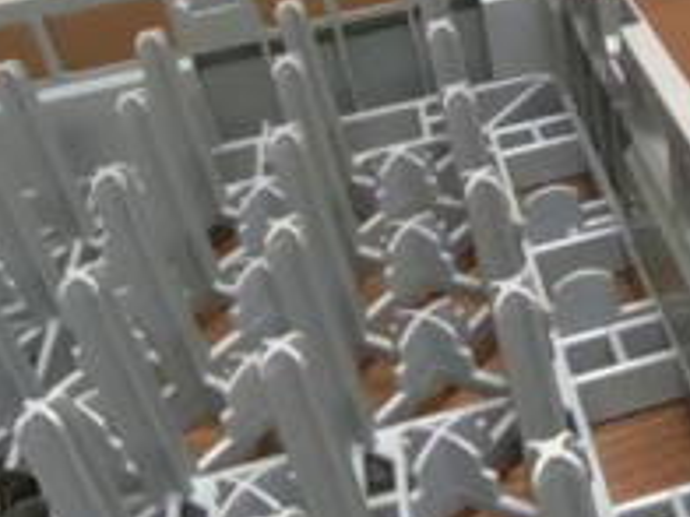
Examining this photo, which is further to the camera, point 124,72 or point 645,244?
point 124,72

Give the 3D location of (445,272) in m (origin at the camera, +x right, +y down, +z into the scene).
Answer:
(0.035, 0.005, 0.395)

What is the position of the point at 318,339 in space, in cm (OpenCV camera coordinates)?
(-0.5, 2.2, 32.7)

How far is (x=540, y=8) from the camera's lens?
478 millimetres

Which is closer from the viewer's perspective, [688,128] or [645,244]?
[688,128]

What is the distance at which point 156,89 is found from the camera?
1.496ft

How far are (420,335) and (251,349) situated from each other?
0.201 feet

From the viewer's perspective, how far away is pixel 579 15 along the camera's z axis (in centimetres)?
40.1

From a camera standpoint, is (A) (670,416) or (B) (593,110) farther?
(B) (593,110)

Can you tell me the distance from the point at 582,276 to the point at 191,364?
0.416 ft

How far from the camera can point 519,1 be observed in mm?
479

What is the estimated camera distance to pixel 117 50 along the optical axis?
1.725ft

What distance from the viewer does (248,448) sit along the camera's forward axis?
1.194ft

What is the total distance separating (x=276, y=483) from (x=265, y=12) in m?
0.244

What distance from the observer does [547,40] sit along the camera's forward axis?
48.1cm

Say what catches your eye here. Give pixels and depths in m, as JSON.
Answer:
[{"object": "rack wall", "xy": [642, 96], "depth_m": 0.319}]

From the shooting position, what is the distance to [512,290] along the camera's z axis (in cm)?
24.7

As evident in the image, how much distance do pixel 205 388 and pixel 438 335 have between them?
83 mm
